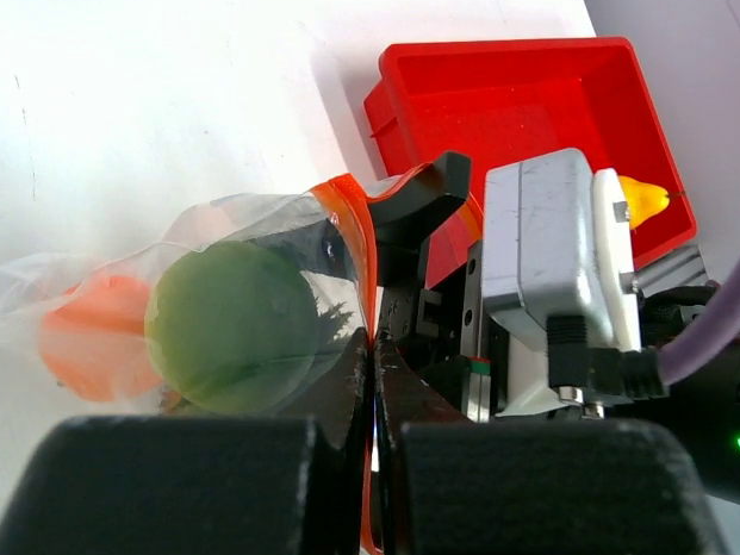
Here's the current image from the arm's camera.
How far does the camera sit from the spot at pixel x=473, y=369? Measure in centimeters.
I'd estimate 14.7 centimeters.
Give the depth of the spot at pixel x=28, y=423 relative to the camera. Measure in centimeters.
Around 30.0 centimeters.
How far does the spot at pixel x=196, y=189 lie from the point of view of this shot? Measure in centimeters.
The depth is 38.2 centimeters.
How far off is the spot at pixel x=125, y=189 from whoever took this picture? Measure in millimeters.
It's 354 millimeters away.
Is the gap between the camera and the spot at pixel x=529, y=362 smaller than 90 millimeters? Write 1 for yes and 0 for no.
0
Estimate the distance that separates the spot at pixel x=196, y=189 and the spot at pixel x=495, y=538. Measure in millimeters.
My estimate is 393 millimeters.
